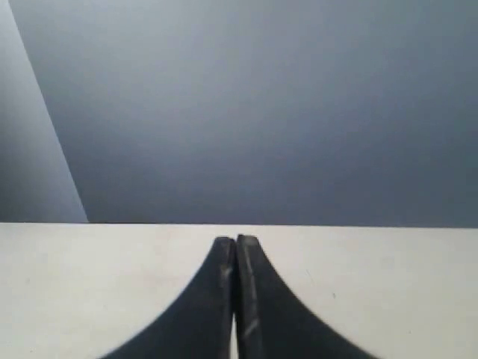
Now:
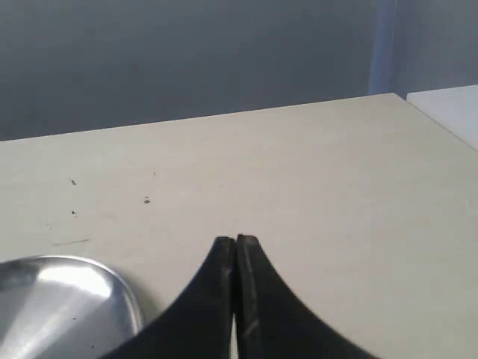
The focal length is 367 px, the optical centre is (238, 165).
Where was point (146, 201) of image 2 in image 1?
hidden
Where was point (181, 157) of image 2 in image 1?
[364, 288]
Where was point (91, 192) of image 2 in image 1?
hidden
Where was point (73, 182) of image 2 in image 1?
hidden
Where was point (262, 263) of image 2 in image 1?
on the gripper
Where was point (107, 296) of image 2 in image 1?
out of view
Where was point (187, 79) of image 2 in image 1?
[366, 186]
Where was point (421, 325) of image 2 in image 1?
out of view
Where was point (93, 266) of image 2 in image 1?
out of view
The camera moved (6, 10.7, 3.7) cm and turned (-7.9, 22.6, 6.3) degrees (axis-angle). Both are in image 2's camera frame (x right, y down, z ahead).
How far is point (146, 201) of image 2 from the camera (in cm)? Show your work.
In image 1: hidden, so can't triangulate
Depth by eye ≈ 48.8 cm
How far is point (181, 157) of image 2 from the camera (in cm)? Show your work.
In image 1: (364, 288)
Lens distortion: small
Without the rotation = (364, 288) rotated by (7.9, -22.6, -6.3) degrees = (222, 223)
Shift in y = 223 - 157 = 66 px
Pixels from centre = 223 - 165 = 58 px
Depth = (focal length × move down - pixels from centre × move ahead) / shift = (367 × 10.7 - 58 × 3.7) / 66 = (3926.9 - 214.6) / 66 = 3712.3 / 66 = 56.2 cm
